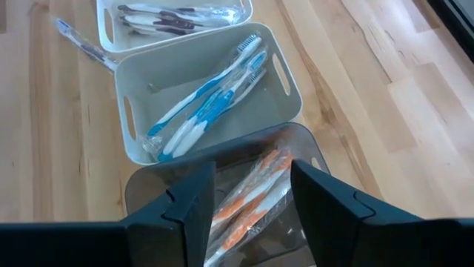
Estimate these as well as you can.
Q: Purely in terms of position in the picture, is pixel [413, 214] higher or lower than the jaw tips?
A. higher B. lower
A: B
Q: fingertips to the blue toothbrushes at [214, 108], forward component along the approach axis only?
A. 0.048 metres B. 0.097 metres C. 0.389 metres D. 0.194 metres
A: D
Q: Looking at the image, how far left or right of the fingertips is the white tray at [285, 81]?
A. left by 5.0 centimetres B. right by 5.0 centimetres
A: B
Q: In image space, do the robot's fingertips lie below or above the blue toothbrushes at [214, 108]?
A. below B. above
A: A
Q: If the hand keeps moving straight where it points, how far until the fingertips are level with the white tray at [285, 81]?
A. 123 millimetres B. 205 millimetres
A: B
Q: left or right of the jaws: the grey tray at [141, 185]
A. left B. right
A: A
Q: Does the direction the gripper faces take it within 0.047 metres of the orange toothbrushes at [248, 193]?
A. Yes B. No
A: B
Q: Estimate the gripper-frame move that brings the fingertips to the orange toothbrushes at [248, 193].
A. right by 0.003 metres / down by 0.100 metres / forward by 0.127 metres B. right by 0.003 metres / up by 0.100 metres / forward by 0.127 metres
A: A
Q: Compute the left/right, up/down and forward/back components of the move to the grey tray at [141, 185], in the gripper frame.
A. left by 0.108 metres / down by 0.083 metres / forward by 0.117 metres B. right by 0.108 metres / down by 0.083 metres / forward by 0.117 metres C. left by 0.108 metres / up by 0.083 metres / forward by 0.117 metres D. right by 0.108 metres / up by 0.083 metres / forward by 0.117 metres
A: A
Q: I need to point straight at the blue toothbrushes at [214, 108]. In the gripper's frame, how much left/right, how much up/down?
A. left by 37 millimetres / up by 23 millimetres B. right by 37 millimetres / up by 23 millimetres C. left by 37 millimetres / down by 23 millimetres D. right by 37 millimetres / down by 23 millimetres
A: C
